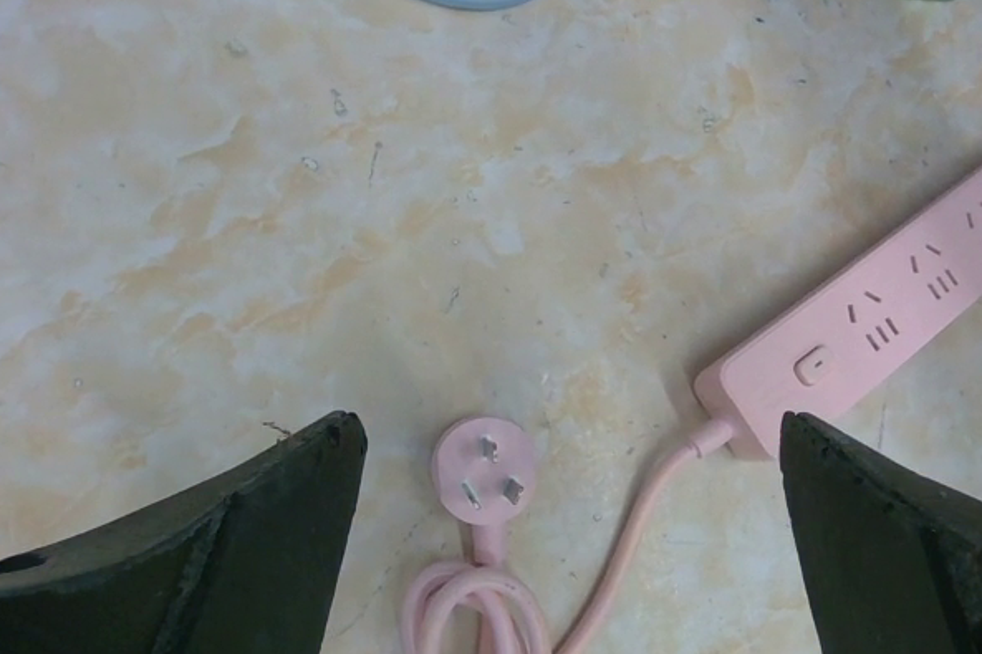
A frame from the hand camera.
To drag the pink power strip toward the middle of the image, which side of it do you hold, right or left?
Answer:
Left.
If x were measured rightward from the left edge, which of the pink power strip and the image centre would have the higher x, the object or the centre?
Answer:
The object.
